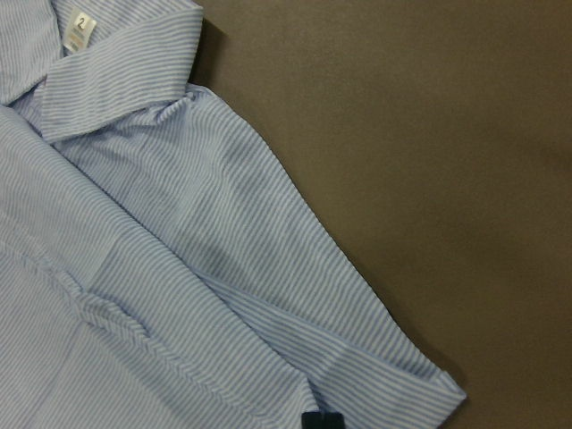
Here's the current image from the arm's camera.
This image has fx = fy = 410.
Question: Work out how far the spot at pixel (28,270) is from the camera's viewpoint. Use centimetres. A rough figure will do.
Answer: 24 cm

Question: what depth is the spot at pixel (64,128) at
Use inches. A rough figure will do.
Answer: 9 in

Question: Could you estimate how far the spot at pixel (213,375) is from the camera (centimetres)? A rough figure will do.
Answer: 18 cm

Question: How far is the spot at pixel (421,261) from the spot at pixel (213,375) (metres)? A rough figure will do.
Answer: 0.10 m

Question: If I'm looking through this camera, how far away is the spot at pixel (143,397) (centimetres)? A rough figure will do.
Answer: 21 cm

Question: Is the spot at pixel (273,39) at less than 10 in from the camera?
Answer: yes

